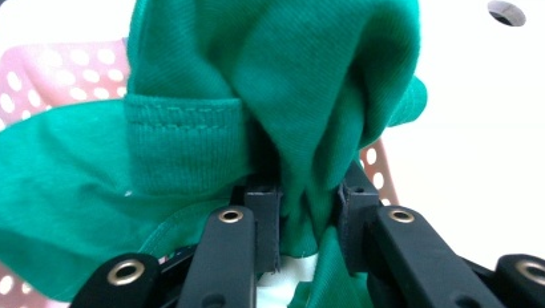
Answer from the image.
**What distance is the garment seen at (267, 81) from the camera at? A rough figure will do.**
Around 67 millimetres.

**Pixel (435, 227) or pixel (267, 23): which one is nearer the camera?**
Going with pixel (267, 23).

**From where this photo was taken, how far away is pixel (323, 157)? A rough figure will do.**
Close to 82 millimetres.

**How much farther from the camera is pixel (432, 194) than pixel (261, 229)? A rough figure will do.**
Pixel (432, 194) sits 156 millimetres further back.

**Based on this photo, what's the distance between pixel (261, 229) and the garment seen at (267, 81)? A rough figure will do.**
About 41 millimetres, straight-line.

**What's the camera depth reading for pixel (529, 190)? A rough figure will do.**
Depth: 249 millimetres.

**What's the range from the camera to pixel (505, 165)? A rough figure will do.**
Roughly 257 millimetres from the viewpoint.

